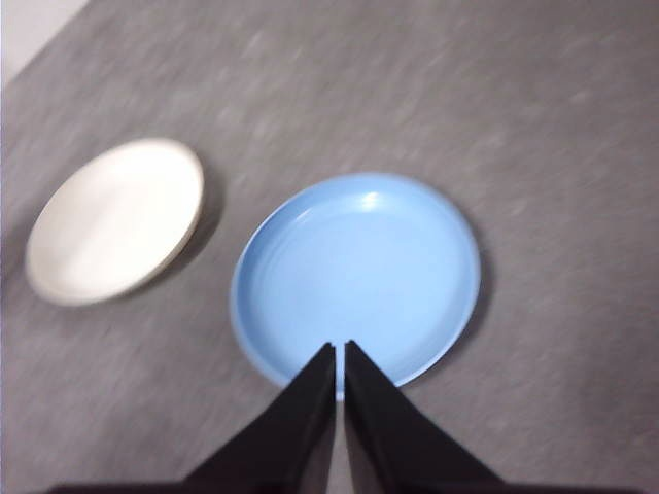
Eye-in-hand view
Between the white plate near (115, 218) and the spot at (407, 291), the one that lies farther from the camera is the white plate near (115, 218).
Between the spot at (302, 184) and the spot at (104, 448), the one that lies farther from the camera is the spot at (302, 184).
Between the spot at (353, 419) and the spot at (343, 165), the one that lies farther from the camera is the spot at (343, 165).
In the real scene, the white plate near (115, 218) and the spot at (302, 184) are separated by 211 millimeters, point to point.
The spot at (75, 235) has a depth from the camera of 506 millimeters.
From where the picture was taken, the spot at (194, 130) is about 560 millimeters away.
